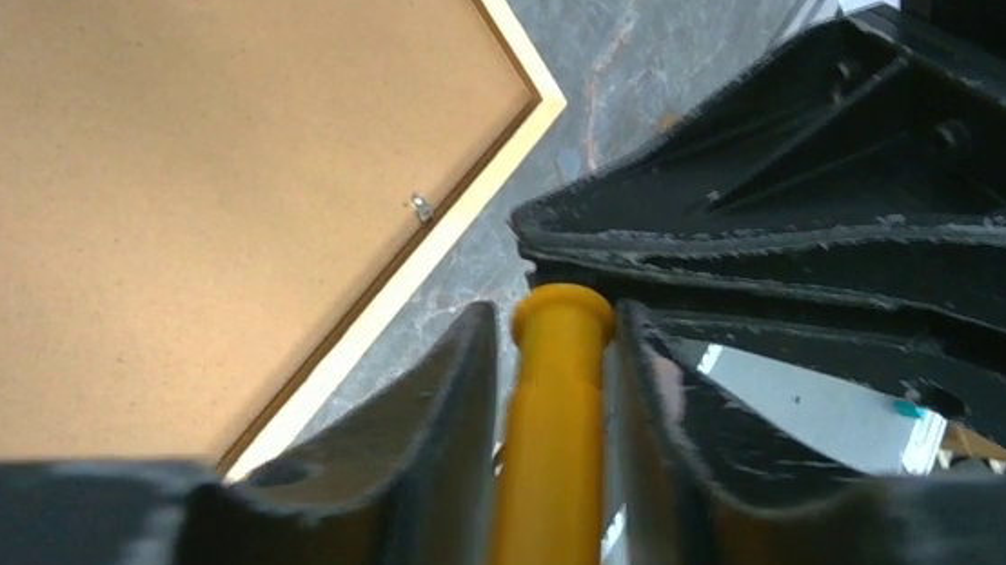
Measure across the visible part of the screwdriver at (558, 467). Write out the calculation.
True size ≈ 1.4 cm
Opposite edges: (501, 464), (602, 470)
Size in pixels = √((602 - 501)² + (470 - 464)²) = 101 px
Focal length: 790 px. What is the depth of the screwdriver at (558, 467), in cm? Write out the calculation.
Distance = focal length · true size / size in pixels = 790 · 1.4 / 101 = 11.0 cm
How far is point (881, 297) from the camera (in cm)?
12.3
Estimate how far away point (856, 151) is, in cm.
14.6
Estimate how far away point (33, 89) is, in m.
0.294
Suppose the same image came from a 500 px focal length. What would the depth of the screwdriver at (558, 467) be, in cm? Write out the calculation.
Distance = focal length · true size / size in pixels = 500 · 1.4 / 101 = 6.9 cm
